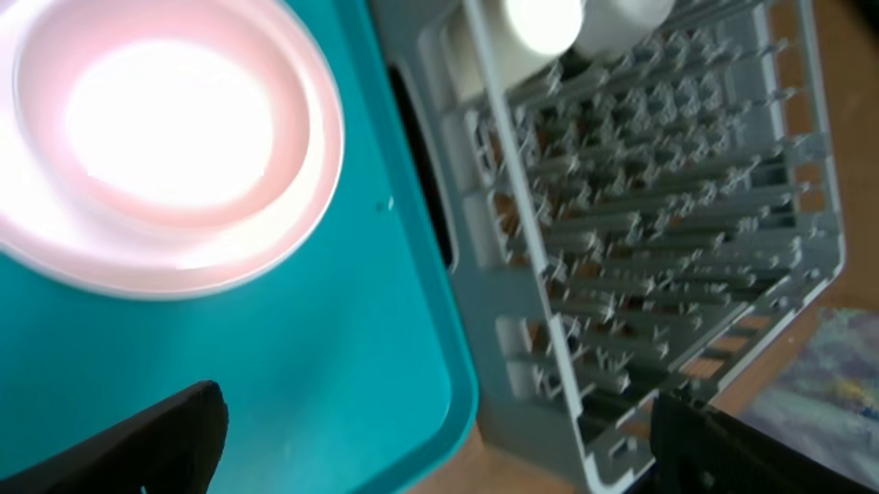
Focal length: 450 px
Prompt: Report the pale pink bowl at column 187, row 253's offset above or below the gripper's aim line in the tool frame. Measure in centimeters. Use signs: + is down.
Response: 4.0

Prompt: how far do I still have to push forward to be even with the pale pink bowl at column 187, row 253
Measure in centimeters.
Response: 15.1

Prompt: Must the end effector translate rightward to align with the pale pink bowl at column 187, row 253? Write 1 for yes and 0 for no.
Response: 0

